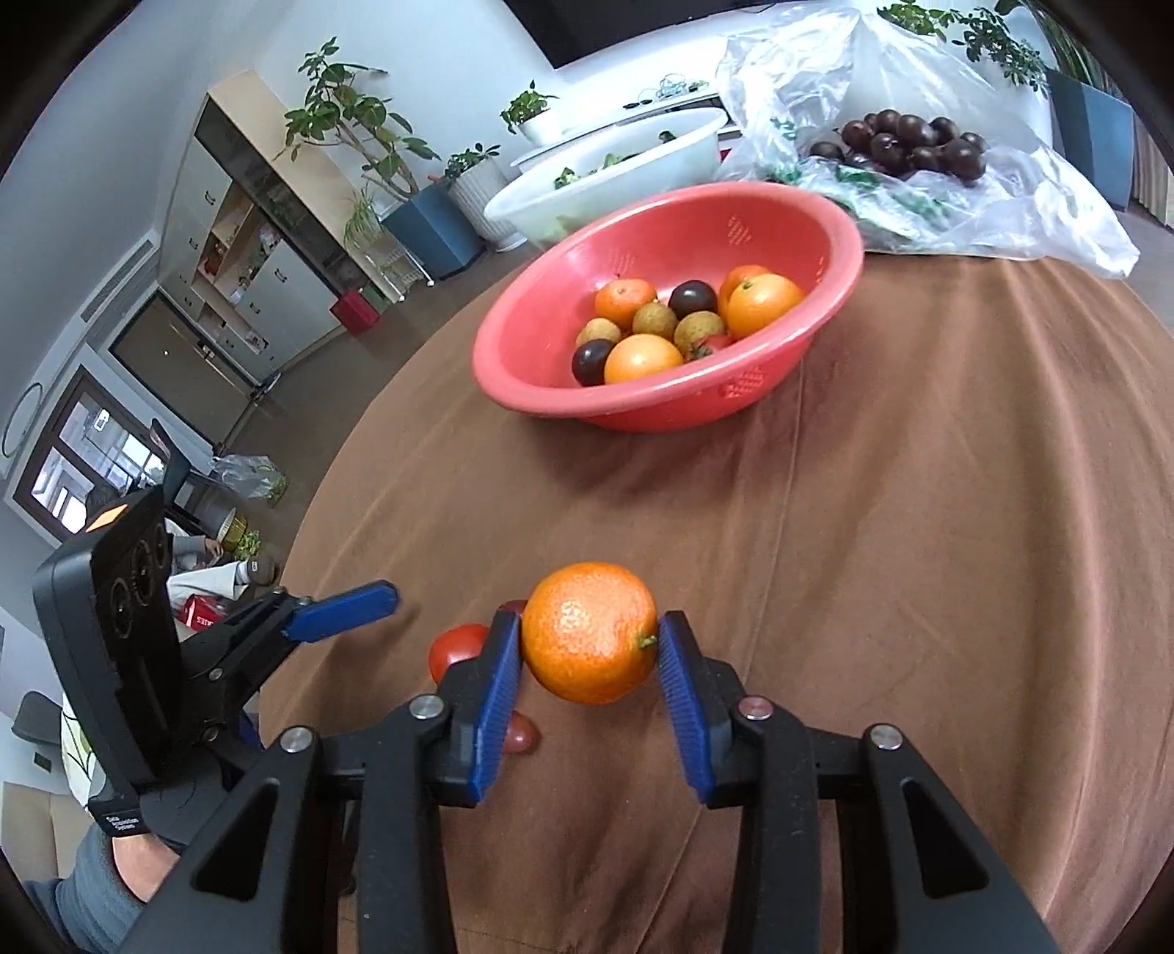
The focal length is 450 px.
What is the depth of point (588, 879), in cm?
11.1
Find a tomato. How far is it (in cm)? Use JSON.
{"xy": [462, 641], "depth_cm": 15.7}
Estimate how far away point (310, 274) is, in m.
2.554
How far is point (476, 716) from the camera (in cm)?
7.6
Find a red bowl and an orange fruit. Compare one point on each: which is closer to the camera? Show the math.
Red bowl: at (679, 236), depth ≈ 23.8 cm
Orange fruit: at (588, 621), depth ≈ 10.8 cm
Depths: 10.8 < 23.8
Closer: orange fruit
